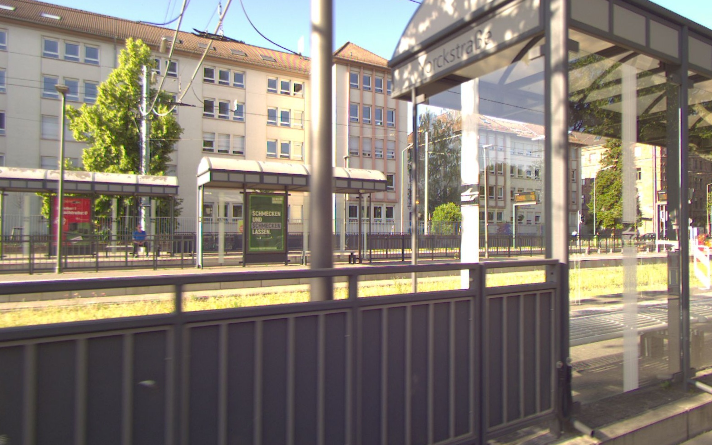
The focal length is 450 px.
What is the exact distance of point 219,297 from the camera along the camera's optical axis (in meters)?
9.38

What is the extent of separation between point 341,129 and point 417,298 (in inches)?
1436

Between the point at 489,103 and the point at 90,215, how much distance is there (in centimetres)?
1697

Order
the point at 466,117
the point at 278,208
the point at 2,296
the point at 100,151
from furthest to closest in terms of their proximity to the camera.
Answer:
the point at 100,151
the point at 278,208
the point at 2,296
the point at 466,117

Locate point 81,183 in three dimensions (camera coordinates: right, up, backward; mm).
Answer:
(-9513, 1290, -15602)

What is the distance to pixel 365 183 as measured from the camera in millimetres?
14134

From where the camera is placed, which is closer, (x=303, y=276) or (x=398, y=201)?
(x=303, y=276)

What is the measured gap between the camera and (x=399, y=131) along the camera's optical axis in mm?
47479

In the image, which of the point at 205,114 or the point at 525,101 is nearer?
the point at 525,101

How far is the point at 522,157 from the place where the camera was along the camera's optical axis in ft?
213

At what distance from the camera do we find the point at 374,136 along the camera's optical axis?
151 feet

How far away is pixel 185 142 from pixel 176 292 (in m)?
35.8

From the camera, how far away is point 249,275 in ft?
36.4

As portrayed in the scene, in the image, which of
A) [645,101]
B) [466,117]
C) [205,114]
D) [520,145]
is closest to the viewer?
[466,117]

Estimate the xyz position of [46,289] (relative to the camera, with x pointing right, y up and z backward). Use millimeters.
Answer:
(-6235, -1288, -9120)

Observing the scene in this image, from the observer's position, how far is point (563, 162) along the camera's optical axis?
2.65m

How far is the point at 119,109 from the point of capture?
104ft

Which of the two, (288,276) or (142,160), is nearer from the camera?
(288,276)

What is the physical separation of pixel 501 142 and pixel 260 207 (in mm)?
53264

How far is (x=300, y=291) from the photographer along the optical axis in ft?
33.7

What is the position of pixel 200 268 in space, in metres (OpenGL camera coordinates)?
(-4.09, -1.17, -11.88)

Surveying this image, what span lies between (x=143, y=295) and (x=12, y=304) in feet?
7.00

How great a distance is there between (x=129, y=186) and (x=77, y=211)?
2.52 metres
